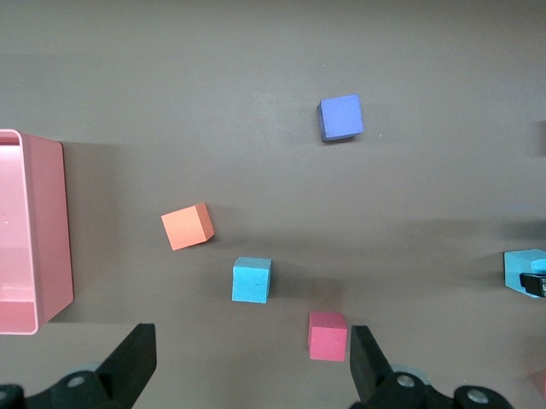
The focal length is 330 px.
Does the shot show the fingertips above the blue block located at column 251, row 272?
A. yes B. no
B
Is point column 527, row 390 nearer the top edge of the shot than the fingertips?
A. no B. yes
A
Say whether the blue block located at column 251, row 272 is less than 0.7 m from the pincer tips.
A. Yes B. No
A
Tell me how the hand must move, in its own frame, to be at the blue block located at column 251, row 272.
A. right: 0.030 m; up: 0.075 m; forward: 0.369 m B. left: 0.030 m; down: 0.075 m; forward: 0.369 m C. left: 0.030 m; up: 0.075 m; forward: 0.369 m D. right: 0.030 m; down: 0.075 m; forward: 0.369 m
B
